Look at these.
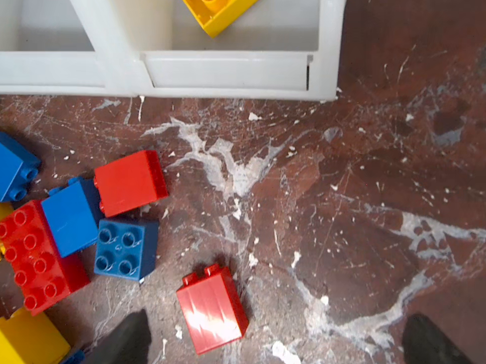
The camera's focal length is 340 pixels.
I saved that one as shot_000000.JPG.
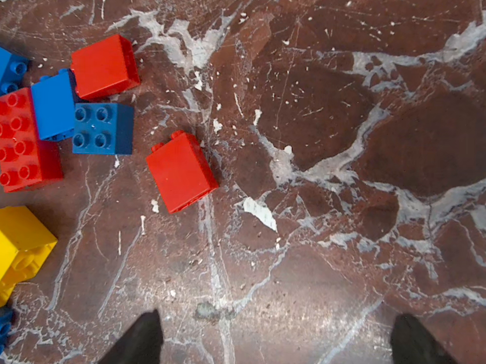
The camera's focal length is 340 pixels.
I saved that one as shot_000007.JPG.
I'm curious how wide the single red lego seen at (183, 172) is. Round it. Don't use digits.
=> four centimetres
